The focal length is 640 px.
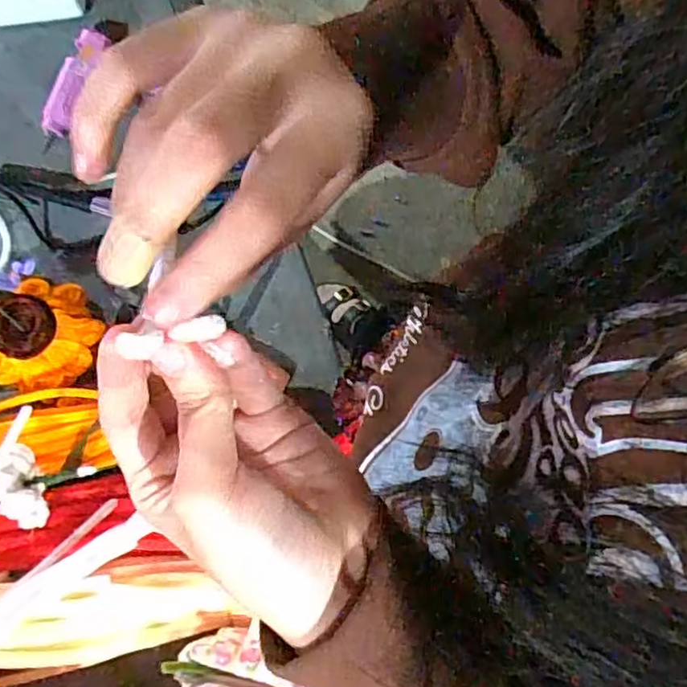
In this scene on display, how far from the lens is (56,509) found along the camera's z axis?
0.484m

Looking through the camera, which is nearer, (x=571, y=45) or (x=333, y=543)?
(x=333, y=543)

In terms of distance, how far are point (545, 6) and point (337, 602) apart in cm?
24.3

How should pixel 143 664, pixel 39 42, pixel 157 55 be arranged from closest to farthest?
pixel 157 55, pixel 143 664, pixel 39 42

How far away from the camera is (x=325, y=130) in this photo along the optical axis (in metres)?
0.185

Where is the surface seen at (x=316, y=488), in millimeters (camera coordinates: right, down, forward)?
(-10, 52, 228)

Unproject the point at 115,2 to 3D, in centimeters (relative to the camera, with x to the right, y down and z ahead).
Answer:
(-20.9, -31.2, 60.2)

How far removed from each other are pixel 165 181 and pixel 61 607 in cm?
39.0

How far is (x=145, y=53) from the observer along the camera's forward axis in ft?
0.625

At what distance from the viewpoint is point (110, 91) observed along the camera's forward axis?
186 millimetres

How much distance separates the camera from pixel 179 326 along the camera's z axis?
0.188m

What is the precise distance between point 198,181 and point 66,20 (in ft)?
1.797

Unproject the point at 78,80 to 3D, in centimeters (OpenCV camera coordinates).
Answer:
(-23.2, -22.9, 57.2)

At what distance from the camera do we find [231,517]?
197 mm

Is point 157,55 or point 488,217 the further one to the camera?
point 488,217

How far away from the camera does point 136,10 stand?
1.994ft

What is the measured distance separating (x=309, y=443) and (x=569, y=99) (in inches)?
7.11

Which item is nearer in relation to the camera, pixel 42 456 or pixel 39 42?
pixel 42 456

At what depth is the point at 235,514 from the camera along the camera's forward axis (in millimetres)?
197

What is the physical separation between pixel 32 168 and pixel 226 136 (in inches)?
19.55

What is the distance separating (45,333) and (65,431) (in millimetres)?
82

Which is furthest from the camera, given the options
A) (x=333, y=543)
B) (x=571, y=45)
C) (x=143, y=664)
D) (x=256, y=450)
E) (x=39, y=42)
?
(x=39, y=42)

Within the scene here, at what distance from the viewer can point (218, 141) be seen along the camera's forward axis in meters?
0.166
